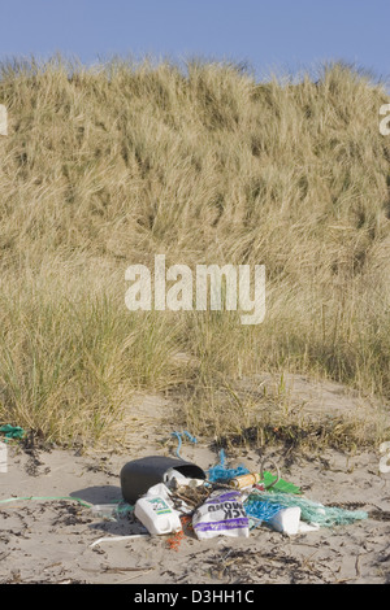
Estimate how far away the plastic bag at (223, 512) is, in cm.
716.0
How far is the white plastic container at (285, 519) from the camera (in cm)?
728.5
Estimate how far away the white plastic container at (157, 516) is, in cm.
708.6
